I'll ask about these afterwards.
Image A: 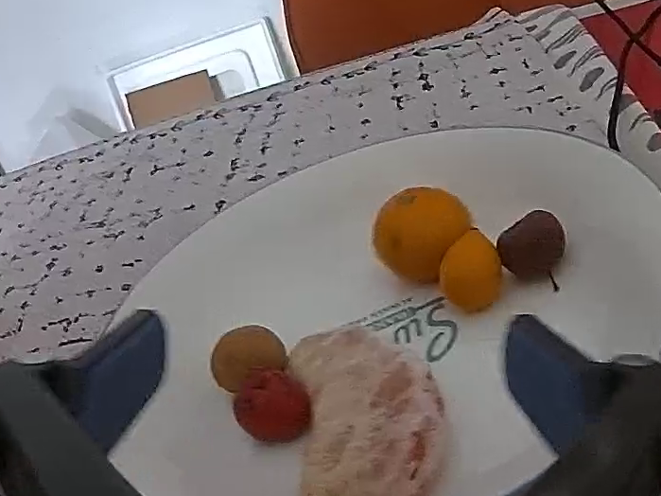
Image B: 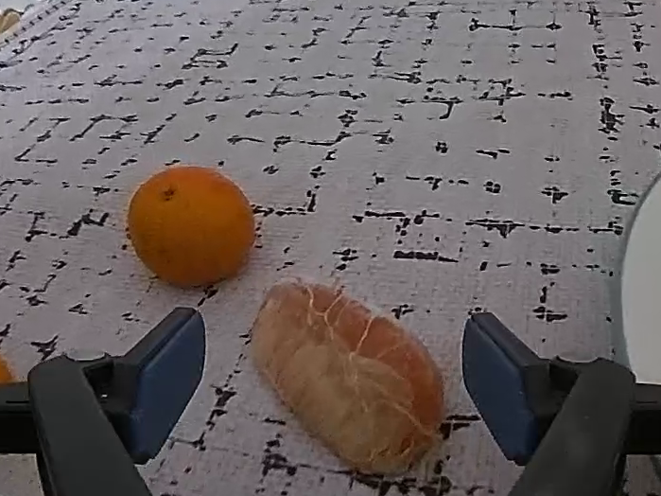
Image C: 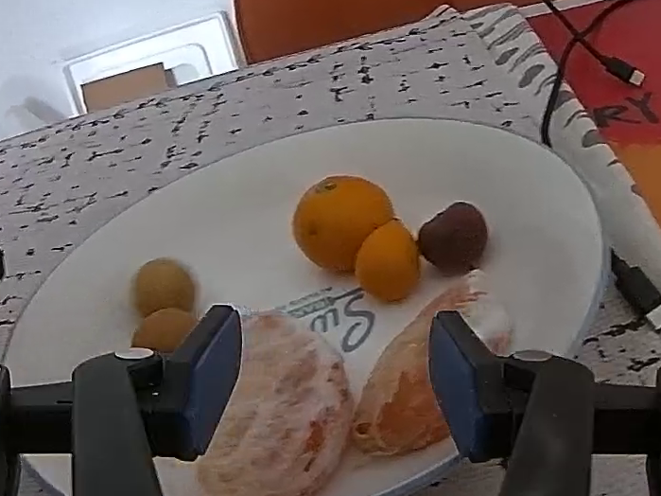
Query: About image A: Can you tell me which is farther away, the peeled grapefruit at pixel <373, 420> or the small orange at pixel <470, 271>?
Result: The small orange.
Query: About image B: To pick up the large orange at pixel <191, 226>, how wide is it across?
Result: 0.043 m.
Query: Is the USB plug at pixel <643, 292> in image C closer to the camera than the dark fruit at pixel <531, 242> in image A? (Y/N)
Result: Y.
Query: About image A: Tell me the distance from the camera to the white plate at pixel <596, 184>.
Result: 0.244 m.
